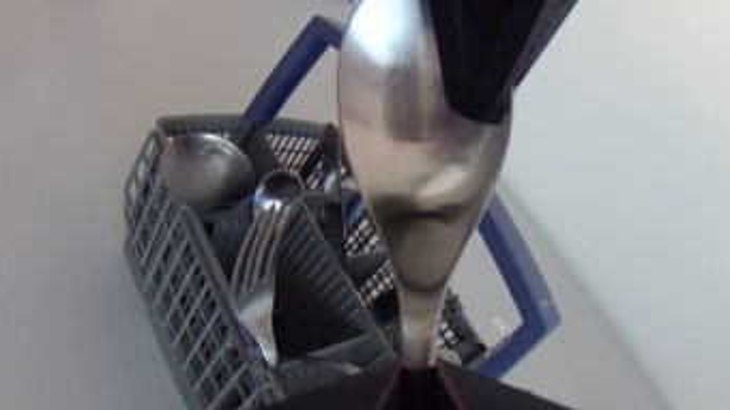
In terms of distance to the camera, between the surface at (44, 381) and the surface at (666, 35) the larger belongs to the surface at (666, 35).
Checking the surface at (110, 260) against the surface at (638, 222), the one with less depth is the surface at (110, 260).
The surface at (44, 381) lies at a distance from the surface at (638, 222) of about 750 mm.
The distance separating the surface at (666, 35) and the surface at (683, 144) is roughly 173 mm.
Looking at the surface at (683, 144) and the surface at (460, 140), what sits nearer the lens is the surface at (460, 140).
